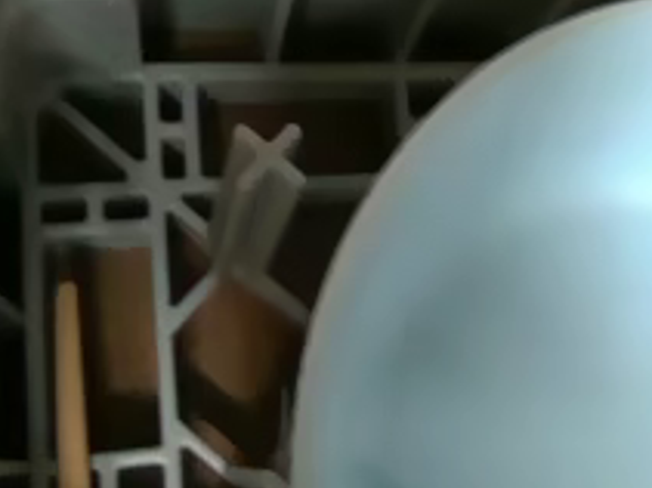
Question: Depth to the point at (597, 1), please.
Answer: Depth: 228 mm.

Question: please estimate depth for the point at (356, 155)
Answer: Around 251 mm.

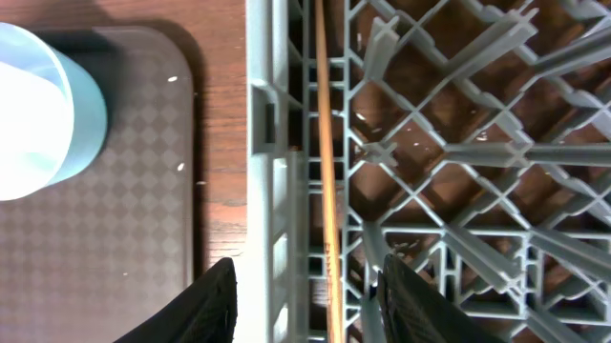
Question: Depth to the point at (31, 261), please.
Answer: Depth: 268 mm.

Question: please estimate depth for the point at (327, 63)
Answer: Around 208 mm.

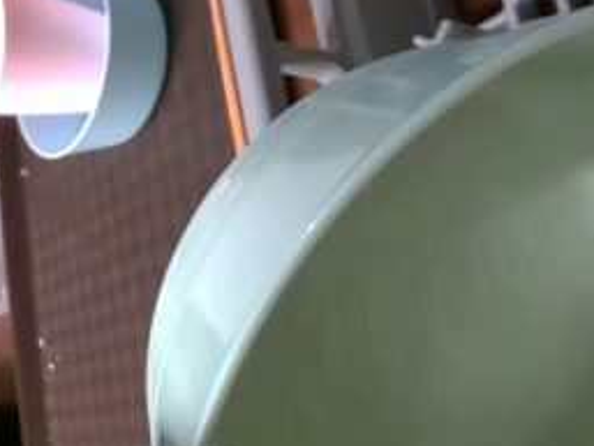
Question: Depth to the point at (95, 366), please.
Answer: Depth: 469 mm.

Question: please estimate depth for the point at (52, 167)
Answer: Around 514 mm.

